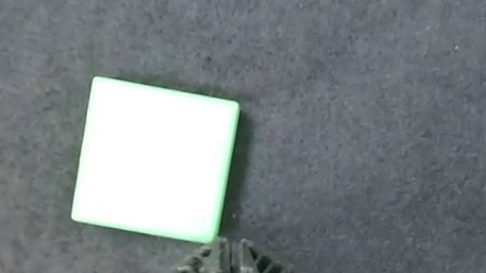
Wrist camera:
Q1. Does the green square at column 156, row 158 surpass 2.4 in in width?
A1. no

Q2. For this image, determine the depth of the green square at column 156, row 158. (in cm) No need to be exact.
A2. about 12 cm

